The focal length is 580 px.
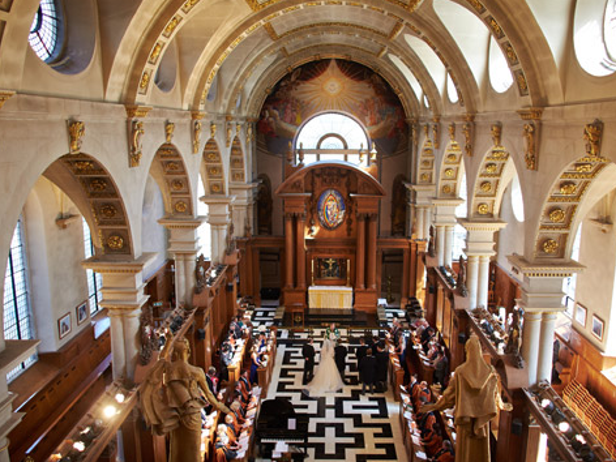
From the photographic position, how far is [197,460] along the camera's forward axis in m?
6.86

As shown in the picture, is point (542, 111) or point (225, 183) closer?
point (542, 111)

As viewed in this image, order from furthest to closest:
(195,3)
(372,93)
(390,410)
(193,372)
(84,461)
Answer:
(372,93), (390,410), (195,3), (84,461), (193,372)

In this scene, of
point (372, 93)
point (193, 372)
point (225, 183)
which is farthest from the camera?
point (372, 93)

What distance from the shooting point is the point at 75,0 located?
9.86m

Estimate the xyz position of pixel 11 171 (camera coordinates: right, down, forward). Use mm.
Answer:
(-3722, -741, 7376)

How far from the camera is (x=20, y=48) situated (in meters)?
7.15

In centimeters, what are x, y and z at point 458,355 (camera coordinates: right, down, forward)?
(453, 374, 1710)

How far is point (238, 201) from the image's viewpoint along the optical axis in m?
24.9

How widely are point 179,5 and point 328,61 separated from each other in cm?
1638

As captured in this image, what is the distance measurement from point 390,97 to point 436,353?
14.0 m

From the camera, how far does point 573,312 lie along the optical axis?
1607 centimetres

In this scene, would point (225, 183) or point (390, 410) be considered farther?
point (225, 183)

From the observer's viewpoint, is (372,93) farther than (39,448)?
Yes

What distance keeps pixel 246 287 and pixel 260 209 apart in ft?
13.3

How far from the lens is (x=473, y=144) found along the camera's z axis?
15541 millimetres

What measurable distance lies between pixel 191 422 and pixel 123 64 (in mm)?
6797

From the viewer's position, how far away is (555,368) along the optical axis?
15398 millimetres

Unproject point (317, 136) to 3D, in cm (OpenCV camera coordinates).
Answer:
(48, -451, 2772)

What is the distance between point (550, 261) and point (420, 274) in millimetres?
14561

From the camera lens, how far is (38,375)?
14.0m

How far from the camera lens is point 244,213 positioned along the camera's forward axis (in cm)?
2531

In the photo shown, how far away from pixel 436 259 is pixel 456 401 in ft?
48.9
